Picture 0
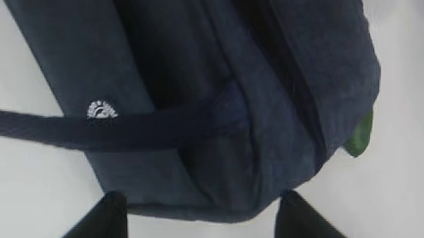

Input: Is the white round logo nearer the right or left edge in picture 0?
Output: left
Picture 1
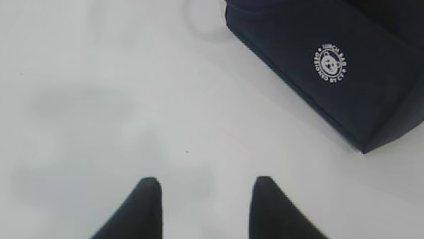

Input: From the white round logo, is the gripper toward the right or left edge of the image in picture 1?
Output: left
